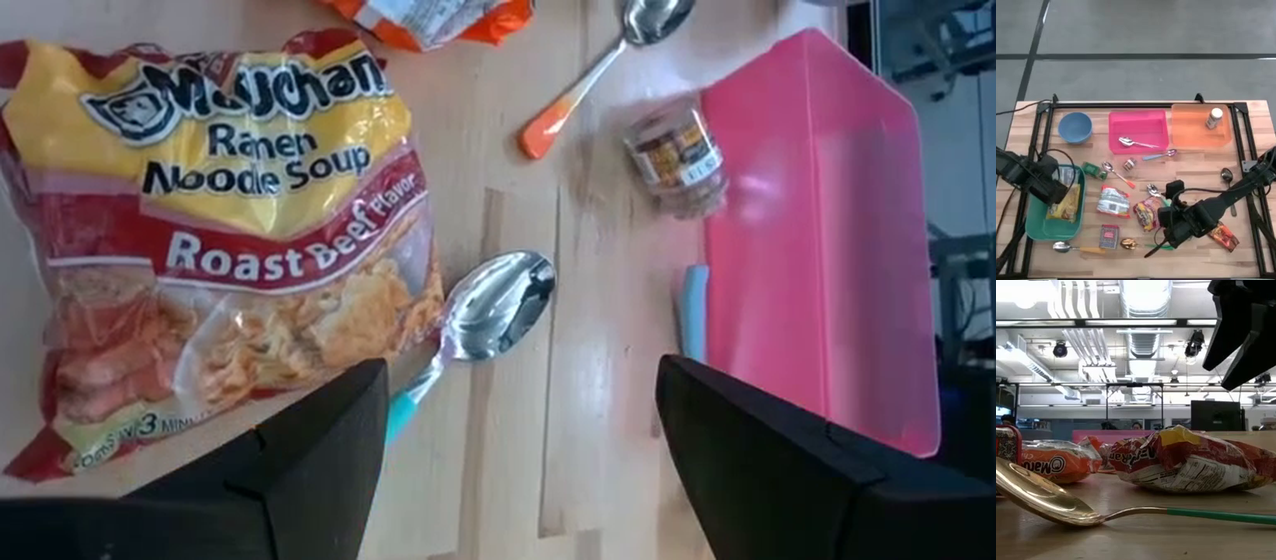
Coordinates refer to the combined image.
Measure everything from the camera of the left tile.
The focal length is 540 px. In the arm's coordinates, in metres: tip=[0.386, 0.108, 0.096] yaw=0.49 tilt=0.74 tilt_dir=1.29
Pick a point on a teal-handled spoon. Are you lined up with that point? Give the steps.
Teal-handled spoon: pixel (498, 308)
Spot straight below the gripper: (353, 380)
Offset right in the image ≈ 0.054 m
Offset up in the image ≈ 0.029 m
Image right, in the arm's axes = (cos(yaw), sin(yaw)) = (cos(0.49), sin(0.49)) = (0.882, 0.471)
Image up, in the arm's axes = (-sin(yaw), cos(yaw)) = (-0.471, 0.882)
Move = offset right × image right + offset up × image up = 0.054 × (0.882, 0.471) + 0.029 × (-0.471, 0.882) = (0.034, 0.051) m
Goal = tip + move = (0.386, 0.108) + (0.034, 0.051) = (0.420, 0.159) m
Length of the move = √(0.034² + 0.051²) = 0.061 m
Lined up (within 0.02 m)? 0.061 ≥ 0.02, so no
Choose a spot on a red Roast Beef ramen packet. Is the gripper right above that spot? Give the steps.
Red Roast Beef ramen packet: pixel (222, 246)
Spot straight below the gripper: (353, 380)
Offset right in the image ≈ -0.053 m
Offset up in the image ≈ 0.034 m
Image right, in the arm's axes = (cos(yaw), sin(yaw)) = (cos(0.49), sin(0.49)) = (0.882, 0.471)
Image up, in the arm's axes = (-sin(yaw), cos(yaw)) = (-0.471, 0.882)
Move = offset right × image right + offset up × image up = -0.053 × (0.882, 0.471) + 0.034 × (-0.471, 0.882) = (-0.063, 0.005) m
Goal = tip + move = (0.386, 0.108) + (-0.063, 0.005) = (0.323, 0.113) m
Length of the move = √((-0.063)² + 0.005²) = 0.063 m
Lined up (within 0.02 m)? 0.063 ≥ 0.02, so no
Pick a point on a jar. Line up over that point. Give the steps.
Jar: pixel (674, 153)
Spot straight below the gripper: (353, 380)
Offset right in the image ≈ 0.153 m
Offset up in the image ≈ 0.115 m
Image right, in the arm's axes = (cos(yaw), sin(yaw)) = (cos(0.49), sin(0.49)) = (0.882, 0.471)
Image up, in the arm's axes = (-sin(yaw), cos(yaw)) = (-0.471, 0.882)
Move = offset right × image right + offset up × image up = 0.153 × (0.882, 0.471) + 0.115 × (-0.471, 0.882) = (0.081, 0.173) m
Goal = tip + move = (0.386, 0.108) + (0.081, 0.173) = (0.467, 0.281) m
Length of the move = √(0.081² + 0.173²) = 0.191 m
Lined up already (within 0.02 m)? 0.191 ≥ 0.02, so no
